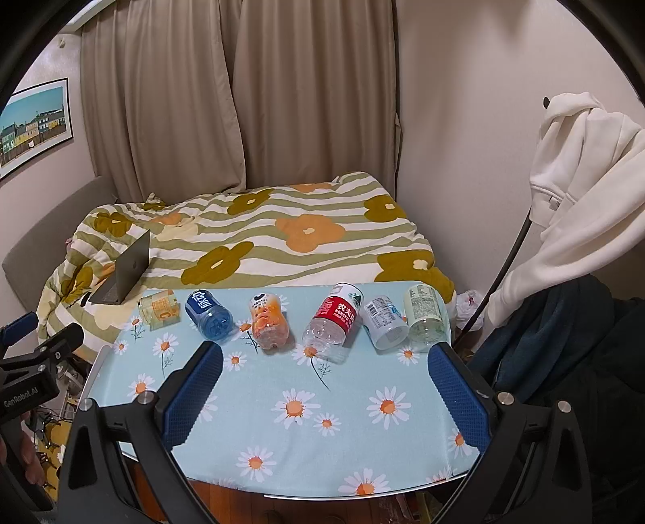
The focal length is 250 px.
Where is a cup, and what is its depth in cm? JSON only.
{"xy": [383, 323], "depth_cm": 37.1}
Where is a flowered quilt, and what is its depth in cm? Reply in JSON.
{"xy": [341, 230], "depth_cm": 102.6}
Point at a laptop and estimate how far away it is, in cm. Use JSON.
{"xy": [133, 260], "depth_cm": 79.5}
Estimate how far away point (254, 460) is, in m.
0.255
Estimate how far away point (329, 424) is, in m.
0.301
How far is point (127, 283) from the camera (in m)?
0.775
